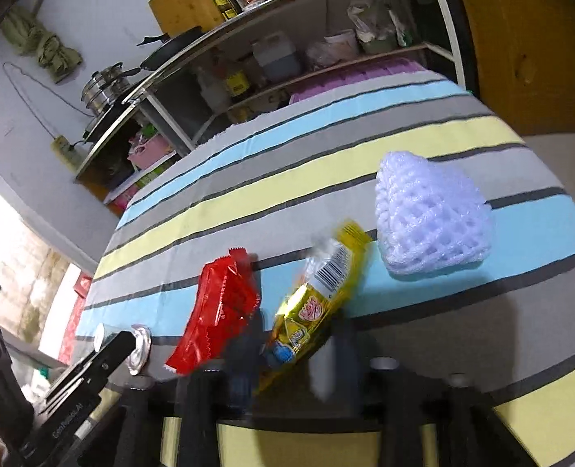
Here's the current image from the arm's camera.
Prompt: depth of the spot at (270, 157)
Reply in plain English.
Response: It's roughly 10.1 inches from the lens.

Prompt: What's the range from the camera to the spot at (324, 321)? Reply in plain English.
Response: 4.3 inches from the camera.

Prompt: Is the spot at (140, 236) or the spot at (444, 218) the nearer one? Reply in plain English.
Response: Looks like the spot at (444, 218).

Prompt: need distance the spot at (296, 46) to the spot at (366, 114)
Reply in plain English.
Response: About 35.7 inches apart.

